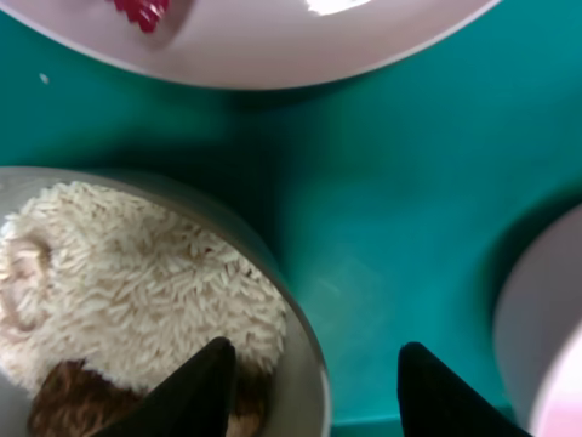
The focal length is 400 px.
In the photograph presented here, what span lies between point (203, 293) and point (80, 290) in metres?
0.038

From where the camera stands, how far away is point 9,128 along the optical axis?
12.3cm

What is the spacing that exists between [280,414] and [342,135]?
0.091 metres

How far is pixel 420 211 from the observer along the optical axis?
0.131 meters

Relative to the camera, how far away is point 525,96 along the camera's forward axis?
11.8 cm

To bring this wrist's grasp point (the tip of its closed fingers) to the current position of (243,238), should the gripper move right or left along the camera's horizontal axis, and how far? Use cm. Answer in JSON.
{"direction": "left", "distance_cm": 1.9}

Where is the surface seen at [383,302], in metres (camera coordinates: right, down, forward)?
(0.034, 0.031, 0.142)

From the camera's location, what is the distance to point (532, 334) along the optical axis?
106 millimetres

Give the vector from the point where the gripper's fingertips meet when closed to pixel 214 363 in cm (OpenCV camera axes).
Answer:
(-2.1, -0.5, -1.5)

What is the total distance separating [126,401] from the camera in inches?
5.09

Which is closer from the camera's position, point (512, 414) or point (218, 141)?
point (218, 141)

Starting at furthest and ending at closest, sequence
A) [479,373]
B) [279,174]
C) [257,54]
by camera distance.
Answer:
1. [479,373]
2. [279,174]
3. [257,54]

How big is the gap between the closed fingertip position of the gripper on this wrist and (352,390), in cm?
7.2

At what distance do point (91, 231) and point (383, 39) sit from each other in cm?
10.0

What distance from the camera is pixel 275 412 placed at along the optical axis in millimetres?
128

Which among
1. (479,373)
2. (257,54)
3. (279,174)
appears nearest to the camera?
(257,54)

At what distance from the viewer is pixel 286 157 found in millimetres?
125

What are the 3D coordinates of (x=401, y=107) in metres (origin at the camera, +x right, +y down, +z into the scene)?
(0.034, -0.034, 0.120)

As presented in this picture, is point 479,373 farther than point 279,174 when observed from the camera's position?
Yes

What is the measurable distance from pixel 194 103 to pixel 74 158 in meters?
0.041

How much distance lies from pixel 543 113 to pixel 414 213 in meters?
0.051

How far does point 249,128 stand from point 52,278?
76 millimetres

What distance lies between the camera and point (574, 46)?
11.3 cm

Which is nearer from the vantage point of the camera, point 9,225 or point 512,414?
point 9,225

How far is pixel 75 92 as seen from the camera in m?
0.120

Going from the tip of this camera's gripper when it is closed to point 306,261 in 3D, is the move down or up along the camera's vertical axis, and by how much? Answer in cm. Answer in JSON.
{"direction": "up", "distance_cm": 1.9}

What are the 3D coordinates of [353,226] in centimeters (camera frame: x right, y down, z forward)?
(2.1, 0.3, 13.3)
